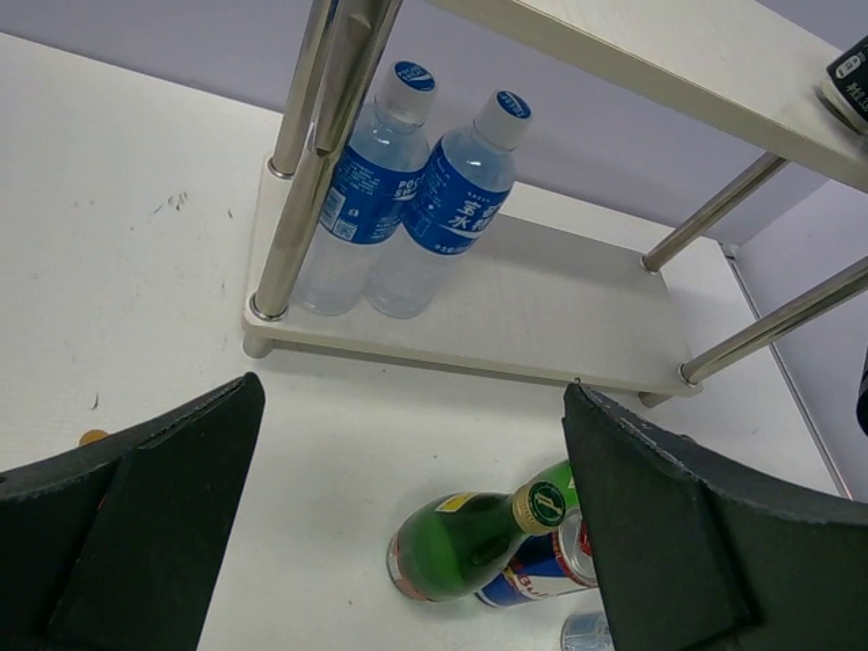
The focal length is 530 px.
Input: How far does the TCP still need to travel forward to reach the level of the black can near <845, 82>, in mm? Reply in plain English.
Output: 250 mm in the pointing direction.
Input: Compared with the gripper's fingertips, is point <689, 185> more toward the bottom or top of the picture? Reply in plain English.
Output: Point <689, 185> is closer to the top edge than the gripper's fingertips.
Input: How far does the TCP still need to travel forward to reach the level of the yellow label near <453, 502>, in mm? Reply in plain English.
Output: 57 mm in the pointing direction.
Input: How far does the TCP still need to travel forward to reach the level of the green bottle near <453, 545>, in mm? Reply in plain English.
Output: 27 mm in the pointing direction.
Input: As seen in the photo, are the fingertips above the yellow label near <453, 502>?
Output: Yes.
